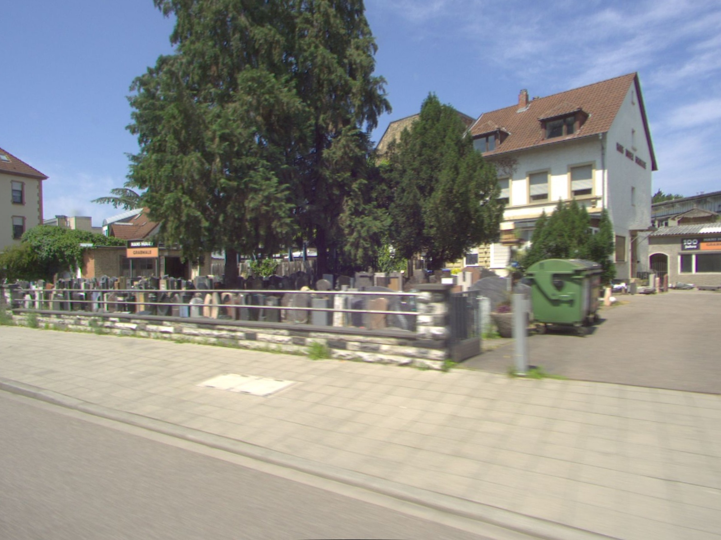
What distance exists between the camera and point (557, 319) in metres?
8.58

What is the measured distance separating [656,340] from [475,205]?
972cm

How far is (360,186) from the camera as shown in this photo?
17.8m

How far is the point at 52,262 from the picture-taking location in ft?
110

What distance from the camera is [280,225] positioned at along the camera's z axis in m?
12.7

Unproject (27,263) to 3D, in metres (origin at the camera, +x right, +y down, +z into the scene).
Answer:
(-23.58, -0.46, 30.79)

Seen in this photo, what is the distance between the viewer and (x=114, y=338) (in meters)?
9.58

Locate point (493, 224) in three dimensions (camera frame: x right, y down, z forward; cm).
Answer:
(559, -182, 1875)

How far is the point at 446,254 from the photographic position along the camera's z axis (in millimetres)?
17987

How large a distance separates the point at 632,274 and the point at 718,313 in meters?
16.4

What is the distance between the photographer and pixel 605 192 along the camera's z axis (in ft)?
76.9

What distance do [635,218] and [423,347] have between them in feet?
88.6

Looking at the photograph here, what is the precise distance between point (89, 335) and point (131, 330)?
4.67 ft

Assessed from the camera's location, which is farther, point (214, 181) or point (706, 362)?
point (214, 181)

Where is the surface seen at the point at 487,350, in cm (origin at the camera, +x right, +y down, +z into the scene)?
(213, 130, 745)

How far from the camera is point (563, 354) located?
702 centimetres

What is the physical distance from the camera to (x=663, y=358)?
21.7 feet

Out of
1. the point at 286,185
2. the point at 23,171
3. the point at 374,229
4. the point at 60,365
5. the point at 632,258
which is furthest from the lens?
the point at 23,171

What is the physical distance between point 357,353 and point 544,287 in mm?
4126

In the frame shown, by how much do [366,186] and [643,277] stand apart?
19.7 metres

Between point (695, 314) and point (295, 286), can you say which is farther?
point (295, 286)

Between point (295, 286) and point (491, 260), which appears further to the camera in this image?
point (491, 260)

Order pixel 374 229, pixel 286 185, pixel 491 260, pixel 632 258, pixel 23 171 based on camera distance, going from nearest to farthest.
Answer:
pixel 286 185
pixel 374 229
pixel 491 260
pixel 632 258
pixel 23 171
